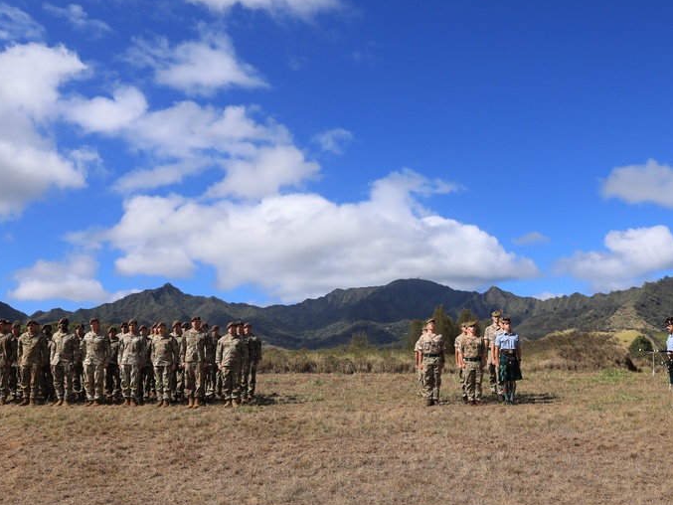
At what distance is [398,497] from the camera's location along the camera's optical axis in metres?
7.84

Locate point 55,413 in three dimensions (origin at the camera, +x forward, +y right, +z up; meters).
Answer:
(14.32, -6.15, -3.55)

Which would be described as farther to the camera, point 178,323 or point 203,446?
point 178,323

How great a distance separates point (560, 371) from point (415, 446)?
16.6 meters

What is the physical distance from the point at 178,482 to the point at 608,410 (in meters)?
9.23

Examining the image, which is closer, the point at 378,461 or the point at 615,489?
the point at 615,489

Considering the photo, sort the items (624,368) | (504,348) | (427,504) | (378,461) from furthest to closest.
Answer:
1. (624,368)
2. (504,348)
3. (378,461)
4. (427,504)

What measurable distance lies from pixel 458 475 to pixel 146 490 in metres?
4.21

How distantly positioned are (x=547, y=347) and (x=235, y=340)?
1933cm

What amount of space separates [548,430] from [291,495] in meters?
5.62

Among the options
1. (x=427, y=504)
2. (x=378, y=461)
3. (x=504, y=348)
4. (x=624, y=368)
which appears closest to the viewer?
(x=427, y=504)

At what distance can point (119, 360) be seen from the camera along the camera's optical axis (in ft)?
53.0

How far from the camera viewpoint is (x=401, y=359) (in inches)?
1121

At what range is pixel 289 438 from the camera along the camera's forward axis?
11314mm

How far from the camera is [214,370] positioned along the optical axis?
16.7 m

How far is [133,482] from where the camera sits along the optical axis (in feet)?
29.0

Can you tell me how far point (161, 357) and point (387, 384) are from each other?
8.11 metres

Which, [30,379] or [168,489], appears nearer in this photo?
[168,489]

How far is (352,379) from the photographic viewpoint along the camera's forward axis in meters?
22.8

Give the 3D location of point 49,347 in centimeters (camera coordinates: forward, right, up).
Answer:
(1705, -745, -250)

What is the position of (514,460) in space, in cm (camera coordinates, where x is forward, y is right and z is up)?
(937, 270, -316)

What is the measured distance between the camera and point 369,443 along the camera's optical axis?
35.4 ft

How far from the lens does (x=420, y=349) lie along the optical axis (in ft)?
50.3
